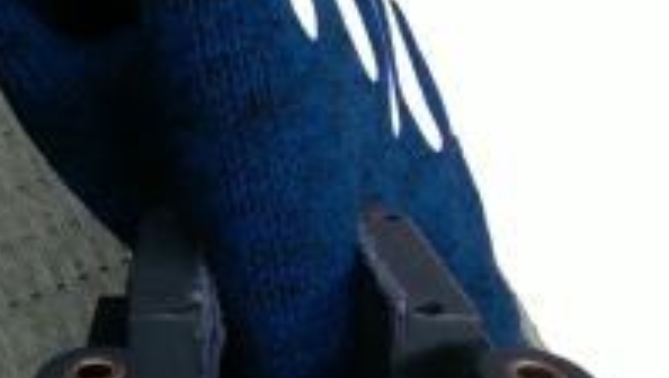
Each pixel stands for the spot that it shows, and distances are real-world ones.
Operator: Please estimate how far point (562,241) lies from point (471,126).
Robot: ~7.7 cm
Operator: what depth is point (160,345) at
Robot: ~7.4 cm
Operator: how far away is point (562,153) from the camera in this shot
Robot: ~43.4 cm
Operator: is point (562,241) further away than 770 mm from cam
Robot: No
